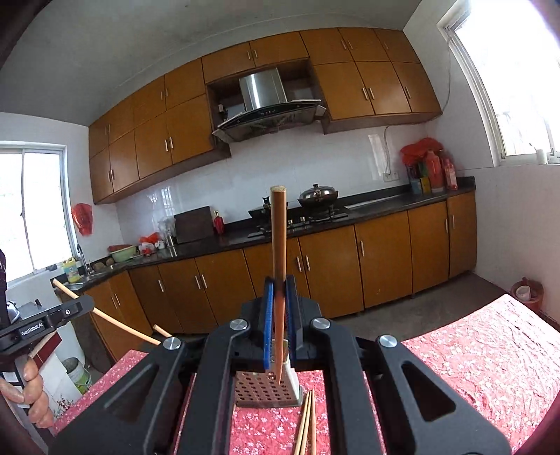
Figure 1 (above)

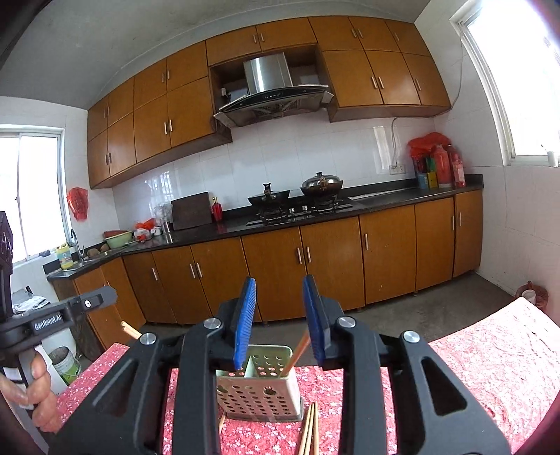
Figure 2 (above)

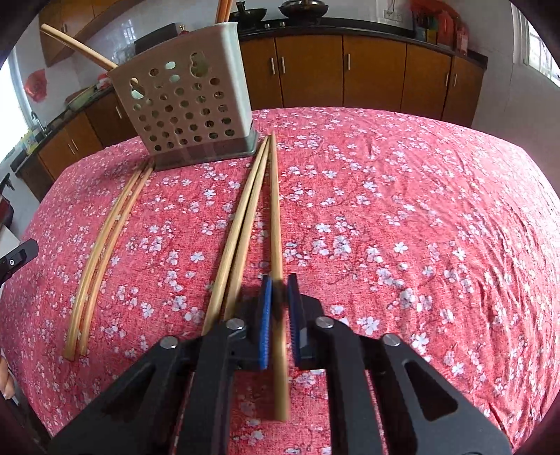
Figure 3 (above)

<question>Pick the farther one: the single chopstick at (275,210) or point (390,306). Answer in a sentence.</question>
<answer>Of the single chopstick at (275,210) and point (390,306), the camera is farther from the single chopstick at (275,210).</answer>
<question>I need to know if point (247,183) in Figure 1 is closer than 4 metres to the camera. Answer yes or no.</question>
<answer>Yes</answer>
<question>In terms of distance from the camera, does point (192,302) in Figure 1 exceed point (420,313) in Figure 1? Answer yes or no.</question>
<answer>Yes</answer>
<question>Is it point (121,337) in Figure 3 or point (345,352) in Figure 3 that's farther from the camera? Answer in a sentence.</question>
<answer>Out of point (121,337) in Figure 3 and point (345,352) in Figure 3, the one further from the camera is point (121,337) in Figure 3.</answer>
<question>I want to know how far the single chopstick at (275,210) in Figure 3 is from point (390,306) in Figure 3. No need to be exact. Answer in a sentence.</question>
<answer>distance from the single chopstick at (275,210) in Figure 3 to point (390,306) in Figure 3 is roughly 0.1 metres</answer>
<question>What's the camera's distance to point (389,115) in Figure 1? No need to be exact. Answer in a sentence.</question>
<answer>In camera coordinates, point (389,115) in Figure 1 has a depth of 1.4 metres.</answer>
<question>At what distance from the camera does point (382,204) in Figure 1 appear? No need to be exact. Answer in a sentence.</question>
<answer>Point (382,204) in Figure 1 appears at a camera distance of 1.6 metres.</answer>
